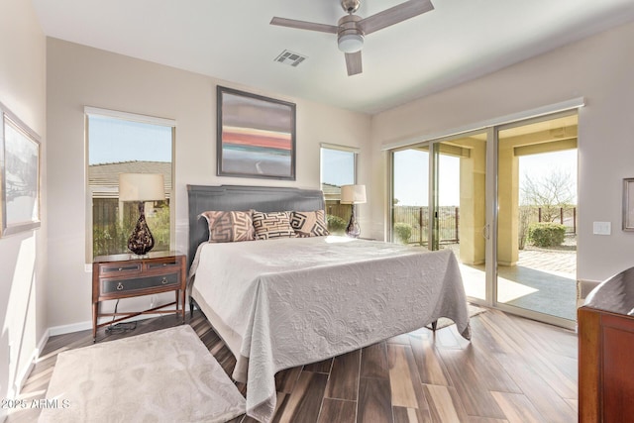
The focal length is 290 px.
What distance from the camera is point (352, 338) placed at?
6.73ft

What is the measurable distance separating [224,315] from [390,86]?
3452 mm

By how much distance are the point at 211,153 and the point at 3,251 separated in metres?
2.23

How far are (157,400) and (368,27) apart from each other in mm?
2902

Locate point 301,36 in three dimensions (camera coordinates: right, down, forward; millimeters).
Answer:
(-145, -1657, 2738)

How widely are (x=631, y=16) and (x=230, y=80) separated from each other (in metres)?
3.96

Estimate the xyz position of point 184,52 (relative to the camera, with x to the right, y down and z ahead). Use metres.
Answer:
(-1.39, -1.67, 3.06)

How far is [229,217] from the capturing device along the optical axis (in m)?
3.33

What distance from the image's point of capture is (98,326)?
2.62 m

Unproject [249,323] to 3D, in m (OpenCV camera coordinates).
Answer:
(-0.38, 0.63, 1.64)

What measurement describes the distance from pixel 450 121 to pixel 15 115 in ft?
14.1

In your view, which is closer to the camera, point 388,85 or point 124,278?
point 124,278

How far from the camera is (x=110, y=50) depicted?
2.99m

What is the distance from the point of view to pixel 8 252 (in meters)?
1.77

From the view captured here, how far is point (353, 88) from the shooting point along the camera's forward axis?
13.0 ft

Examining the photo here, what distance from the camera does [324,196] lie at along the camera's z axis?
463 cm

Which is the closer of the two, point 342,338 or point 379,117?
point 342,338

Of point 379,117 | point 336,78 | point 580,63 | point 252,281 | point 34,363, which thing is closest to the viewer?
point 252,281

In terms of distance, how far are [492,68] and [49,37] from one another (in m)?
4.62

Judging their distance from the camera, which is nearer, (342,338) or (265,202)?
(342,338)

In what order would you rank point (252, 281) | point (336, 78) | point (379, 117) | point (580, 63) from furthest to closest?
point (379, 117) → point (336, 78) → point (580, 63) → point (252, 281)

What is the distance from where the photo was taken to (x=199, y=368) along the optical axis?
2.13 metres

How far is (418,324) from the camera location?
245cm
